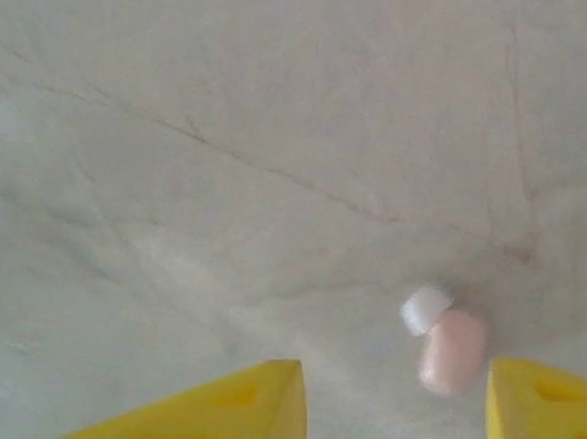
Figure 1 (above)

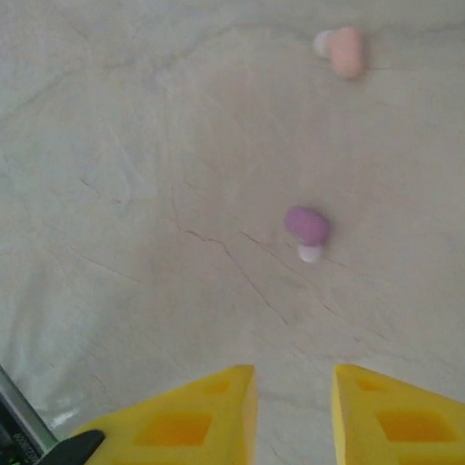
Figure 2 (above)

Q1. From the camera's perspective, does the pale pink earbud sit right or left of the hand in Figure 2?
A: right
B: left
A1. A: right

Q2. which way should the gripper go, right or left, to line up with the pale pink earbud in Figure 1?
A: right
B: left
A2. A: right

